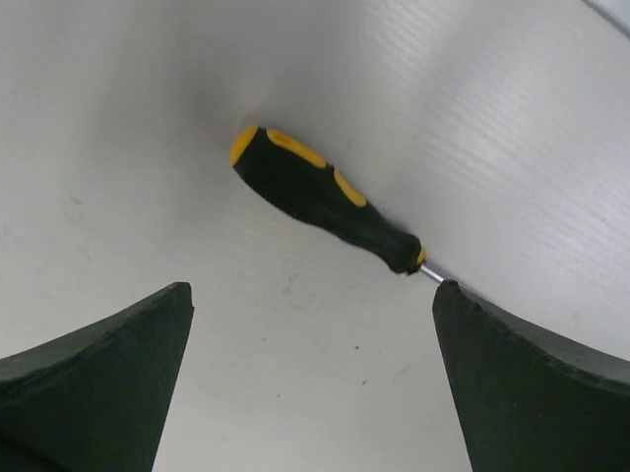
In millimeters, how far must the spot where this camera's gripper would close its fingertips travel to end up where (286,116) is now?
83

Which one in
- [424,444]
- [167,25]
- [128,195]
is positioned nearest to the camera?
[167,25]

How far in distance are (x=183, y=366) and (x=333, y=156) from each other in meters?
0.17

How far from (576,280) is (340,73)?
6.55 inches

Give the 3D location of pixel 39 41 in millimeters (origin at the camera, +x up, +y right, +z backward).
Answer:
(84, -119, -181)

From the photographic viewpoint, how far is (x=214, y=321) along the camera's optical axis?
0.25m

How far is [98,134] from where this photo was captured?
0.20m

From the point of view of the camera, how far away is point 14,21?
178mm

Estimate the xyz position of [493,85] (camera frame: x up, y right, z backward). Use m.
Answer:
(0.065, 0.077, -0.182)

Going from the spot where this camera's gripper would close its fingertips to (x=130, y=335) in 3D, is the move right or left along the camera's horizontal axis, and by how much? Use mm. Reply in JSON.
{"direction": "left", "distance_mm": 41}

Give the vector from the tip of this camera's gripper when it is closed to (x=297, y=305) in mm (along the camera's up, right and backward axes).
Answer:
(-22, -8, -95)

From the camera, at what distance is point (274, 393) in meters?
0.28

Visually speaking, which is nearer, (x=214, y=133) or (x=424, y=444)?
(x=214, y=133)

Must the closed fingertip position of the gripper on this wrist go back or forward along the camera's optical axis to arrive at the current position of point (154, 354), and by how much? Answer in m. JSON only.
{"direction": "back", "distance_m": 0.036}

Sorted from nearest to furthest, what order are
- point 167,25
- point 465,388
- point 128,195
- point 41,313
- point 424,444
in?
point 465,388 < point 167,25 < point 128,195 < point 41,313 < point 424,444

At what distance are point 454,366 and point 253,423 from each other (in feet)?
0.69

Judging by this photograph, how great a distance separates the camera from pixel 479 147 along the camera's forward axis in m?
0.20

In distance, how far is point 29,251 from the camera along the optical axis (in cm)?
23.3

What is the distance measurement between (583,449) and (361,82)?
0.512 ft

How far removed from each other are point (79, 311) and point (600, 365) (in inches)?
10.38

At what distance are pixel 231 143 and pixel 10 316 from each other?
0.18m

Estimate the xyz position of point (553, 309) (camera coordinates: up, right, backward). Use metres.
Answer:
(-0.041, 0.133, -0.236)

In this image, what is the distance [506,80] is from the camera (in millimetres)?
181

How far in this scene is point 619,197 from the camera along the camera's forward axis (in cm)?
20.3

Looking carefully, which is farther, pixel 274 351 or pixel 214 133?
pixel 274 351

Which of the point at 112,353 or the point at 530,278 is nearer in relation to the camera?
the point at 112,353

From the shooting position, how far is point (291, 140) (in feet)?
0.59
